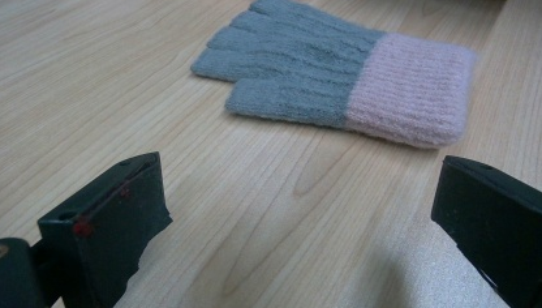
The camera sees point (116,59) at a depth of 7.9 in.
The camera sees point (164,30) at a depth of 8.8 in.
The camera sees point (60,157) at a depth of 5.8 in.
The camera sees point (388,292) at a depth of 4.0 in.
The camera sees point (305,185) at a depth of 5.1 in.
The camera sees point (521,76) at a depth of 6.7 in.
